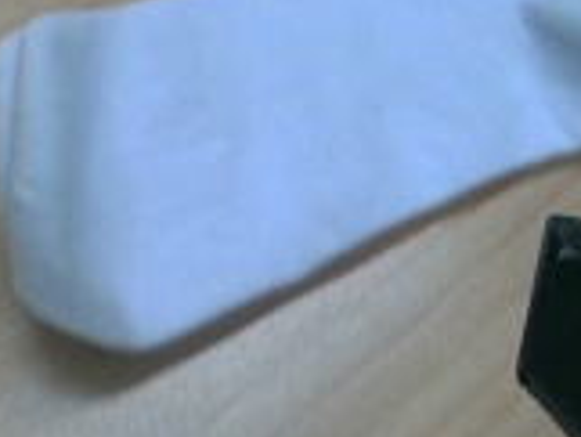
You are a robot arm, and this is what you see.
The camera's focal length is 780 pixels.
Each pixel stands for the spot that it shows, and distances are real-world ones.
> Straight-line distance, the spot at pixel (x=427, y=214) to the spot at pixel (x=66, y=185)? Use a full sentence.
The segment joining the spot at pixel (x=427, y=214) and the spot at pixel (x=66, y=185) has a length of 85 millimeters.
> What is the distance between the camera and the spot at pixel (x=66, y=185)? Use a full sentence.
Judging by eye, the spot at pixel (x=66, y=185) is 164 millimeters from the camera.
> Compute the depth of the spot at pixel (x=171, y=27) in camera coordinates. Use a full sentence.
From where the picture was taken, the spot at pixel (x=171, y=27) is about 196 millimeters away.
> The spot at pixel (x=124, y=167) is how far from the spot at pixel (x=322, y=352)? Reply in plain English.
Straight-line distance, the spot at pixel (x=322, y=352) to the spot at pixel (x=124, y=167): 59 millimeters.
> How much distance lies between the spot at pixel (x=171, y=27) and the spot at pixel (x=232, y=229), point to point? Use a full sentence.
The straight-line distance between the spot at pixel (x=171, y=27) and the spot at pixel (x=232, y=229) is 59 millimeters.
